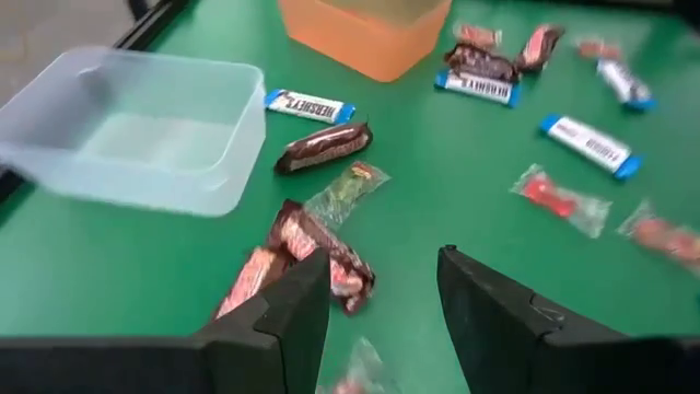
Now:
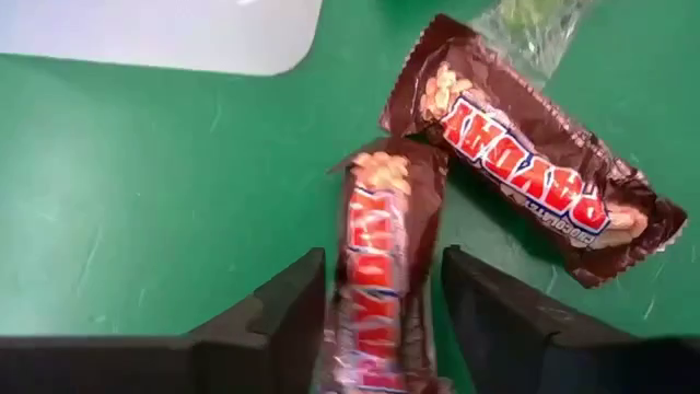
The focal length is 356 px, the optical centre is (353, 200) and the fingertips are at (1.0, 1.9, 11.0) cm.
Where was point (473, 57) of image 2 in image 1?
[301, 216]
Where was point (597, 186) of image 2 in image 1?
[345, 268]
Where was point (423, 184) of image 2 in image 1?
[277, 265]
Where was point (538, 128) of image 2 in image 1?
[324, 245]
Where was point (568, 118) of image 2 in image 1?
[338, 242]
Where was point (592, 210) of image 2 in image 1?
[340, 277]
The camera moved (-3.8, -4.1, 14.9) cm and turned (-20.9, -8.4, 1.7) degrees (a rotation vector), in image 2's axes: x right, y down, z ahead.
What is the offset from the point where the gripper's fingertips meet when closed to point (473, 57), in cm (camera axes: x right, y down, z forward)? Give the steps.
Same point in image 1: (301, 216)
Lens distortion: small
Corrected for the turn = (301, 216) rotated by (20.9, 8.4, -1.7) degrees = (351, 83)
Disparity in x = 351 - 473 = -122 px
Pixels from centre = 351 - 353 = -2 px
Depth = (focal length * move right - pixels from centre * move ahead) / disparity = (356 * (-3.8) - (-2) * 14.9) / (-122) = (-1352.8 - (-29.8)) / (-122) = -1323 / (-122) = 10.8 cm
Right of the camera = (x - centre x) * depth / focal length = (473 - 353) * 10.8 / 356 = 3.6 cm
Down from the camera = (y - centre y) * depth / focal length = (57 - 200) * 10.8 / 356 = -4.3 cm
From the fingertips = (right, down, depth) - fingertips = (3.6, -4.3, 10.8) - (1.0, 1.9, 11.0) = (2.6, -6.2, -0.2) cm
Would closing now pinch that exact spot? no
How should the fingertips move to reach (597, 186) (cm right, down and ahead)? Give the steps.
Same point in image 1: (345, 268)
Lens distortion: small
Corrected for the turn = (345, 268) rotated by (20.9, 8.4, -1.7) degrees = (398, 136)
Disparity in x = 398 - 597 = -199 px
Pixels from centre = 398 - 353 = 45 px
Depth = (focal length * move right - pixels from centre * move ahead) / disparity = (356 * (-3.8) - 45 * 14.9) / (-199) = (-1352.8 - 670.5) / (-199) = -2023.3 / (-199) = 10.2 cm
Right of the camera = (x - centre x) * depth / focal length = (597 - 353) * 10.2 / 356 = 7.0 cm
Down from the camera = (y - centre y) * depth / focal length = (186 - 200) * 10.2 / 356 = -0.4 cm
From the fingertips = (right, down, depth) - fingertips = (7.0, -0.4, 10.2) - (1.0, 1.9, 11.0) = (6.0, -2.3, -0.8) cm
Would closing now pinch that exact spot? no
